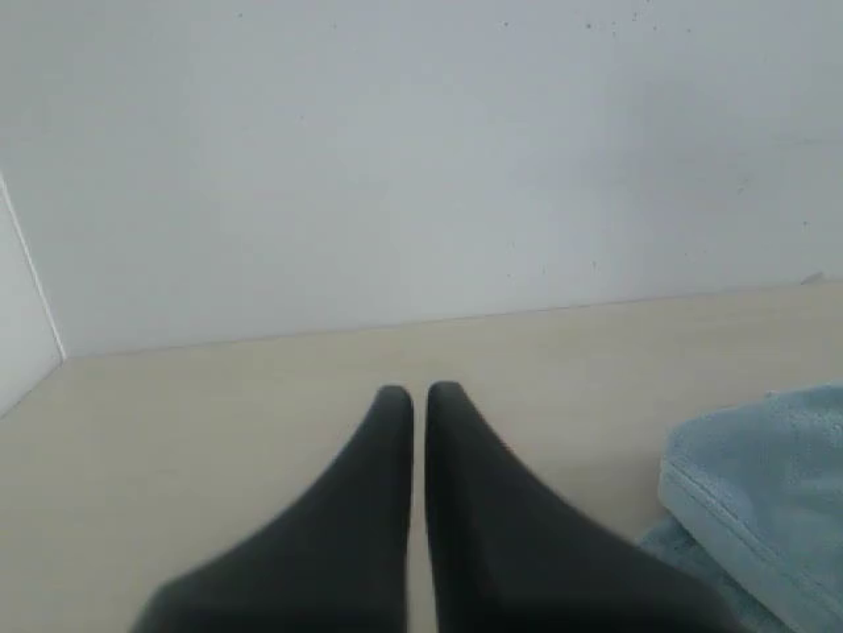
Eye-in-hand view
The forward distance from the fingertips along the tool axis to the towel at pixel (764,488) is 22.3 cm.
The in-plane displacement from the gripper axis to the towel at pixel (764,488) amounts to 20.5 cm to the right and 17.8 cm down.
